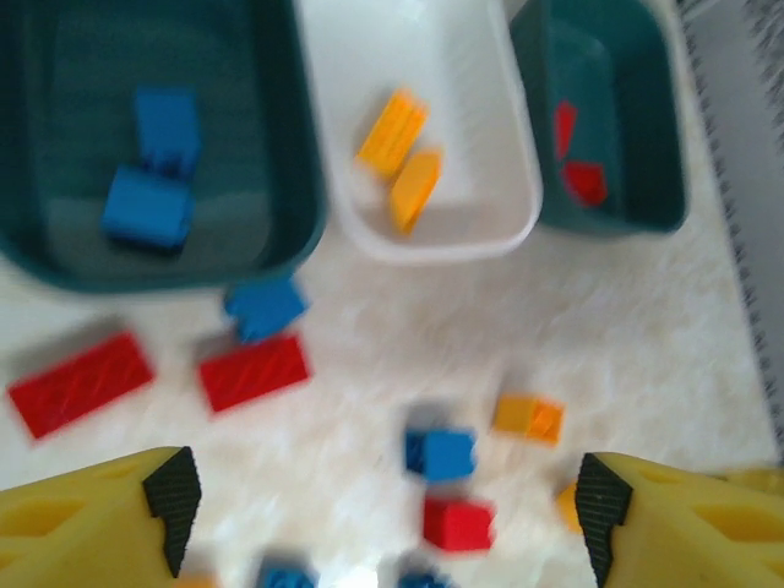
| gripper approach distance the blue brick at [167, 116] | 22 centimeters |
| pre-approach end effector alignment for the blue brick at [167, 116] | Left: 13 centimeters, then up: 4 centimeters |
| fingers to the orange-yellow cube at [396, 131] forward along the gripper's axis | 31 centimeters |
